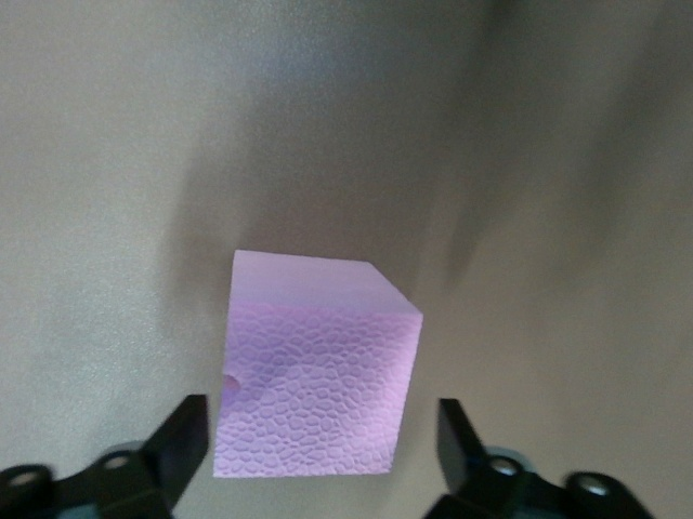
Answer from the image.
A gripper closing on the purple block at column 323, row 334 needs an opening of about 59 millimeters.
